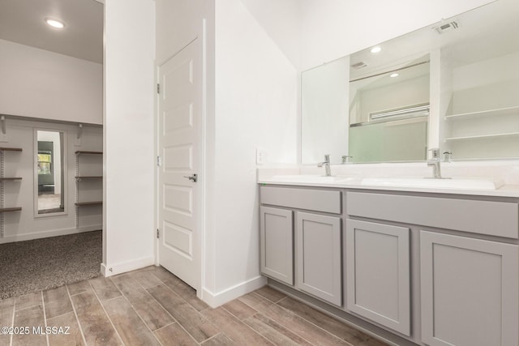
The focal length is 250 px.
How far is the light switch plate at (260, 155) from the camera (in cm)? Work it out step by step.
Edges: (260, 147), (260, 164)
Actual size: about 13.4 cm
Size in pixels = 164 - 147 = 17 px
Depth = focal length * actual size / size in pixels = 250 * 13.4 / 17 = 197.1 cm
